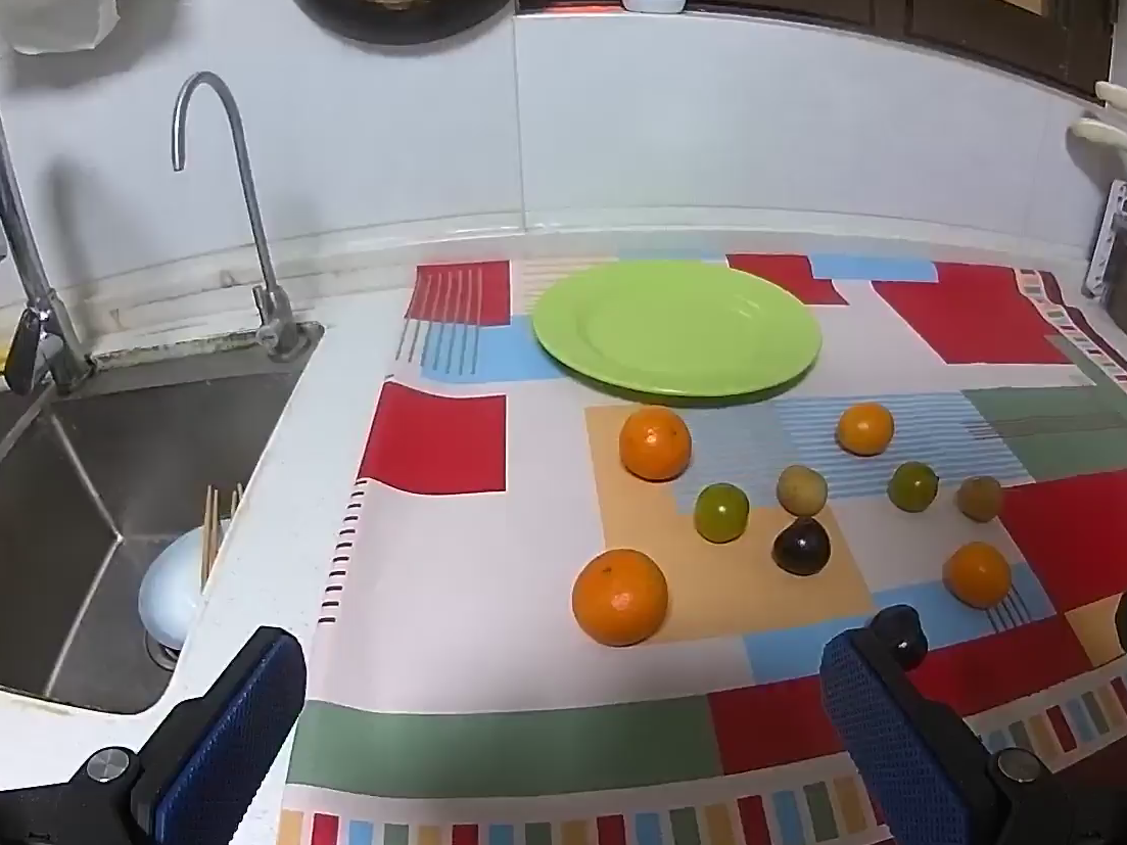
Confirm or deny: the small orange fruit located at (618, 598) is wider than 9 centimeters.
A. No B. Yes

A

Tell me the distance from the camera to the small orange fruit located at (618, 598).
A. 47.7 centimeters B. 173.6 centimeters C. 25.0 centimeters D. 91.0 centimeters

C

